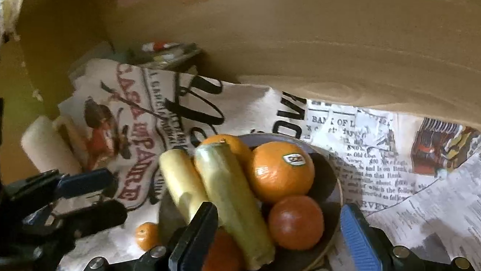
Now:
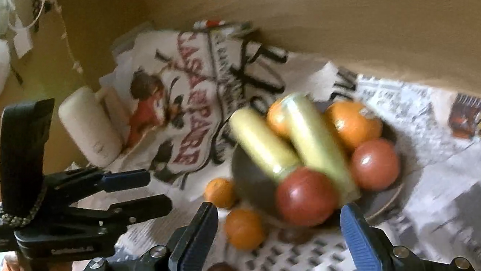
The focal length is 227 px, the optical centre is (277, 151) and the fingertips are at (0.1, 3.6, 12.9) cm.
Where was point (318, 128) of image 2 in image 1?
[229, 182]
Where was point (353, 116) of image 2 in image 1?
[276, 163]
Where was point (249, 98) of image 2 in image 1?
[188, 130]
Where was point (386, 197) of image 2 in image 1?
[309, 258]
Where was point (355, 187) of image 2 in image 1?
[268, 249]
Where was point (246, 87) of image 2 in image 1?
[182, 120]
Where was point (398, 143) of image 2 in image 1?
[343, 182]
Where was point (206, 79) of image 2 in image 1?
[145, 111]
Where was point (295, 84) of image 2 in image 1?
[235, 114]
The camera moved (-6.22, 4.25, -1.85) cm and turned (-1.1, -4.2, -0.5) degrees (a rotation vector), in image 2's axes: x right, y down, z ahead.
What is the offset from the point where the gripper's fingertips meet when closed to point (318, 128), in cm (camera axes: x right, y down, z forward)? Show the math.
Same point in image 1: (229, 182)
Lens distortion: small
Without the rotation = (229, 182) rotated by (1.1, 4.2, 0.5) degrees = (246, 177)
Parallax in x = 246 - 318 = -72 px
Pixels from centre = 246 - 277 = -31 px
Depth = (focal length · move right - pixels from centre · move ahead) / parallax = (227 · (-6.22) - (-31) · (-1.85)) / (-72) = (-1411.94 - 57.35) / (-72) = -1469.29 / (-72) = 20.4 cm
Right of the camera = (x - centre x) · depth / focal length = (318 - 277) · 20.4 / 227 = 3.7 cm
Down from the camera = (y - centre y) · depth / focal length = (128 - 151) · 20.4 / 227 = -2.1 cm
Offset = (right, down, depth) - fingertips = (3.7, -2.1, 20.4) - (0.1, 3.6, 12.9) = (3.6, -5.7, 7.5) cm
Between the fingers? no
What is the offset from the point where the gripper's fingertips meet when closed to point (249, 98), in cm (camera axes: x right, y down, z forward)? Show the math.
Same point in image 1: (188, 130)
Lens distortion: too large to triangulate
Estimated depth ≈ 33.6 cm
Right of the camera ≈ -4.2 cm
Down from the camera ≈ -8.0 cm
Offset = (right, down, depth) - fingertips = (-4.2, -8.0, 33.6) - (0.1, 3.6, 12.9) = (-4.3, -11.6, 20.7) cm
Between the fingers? no
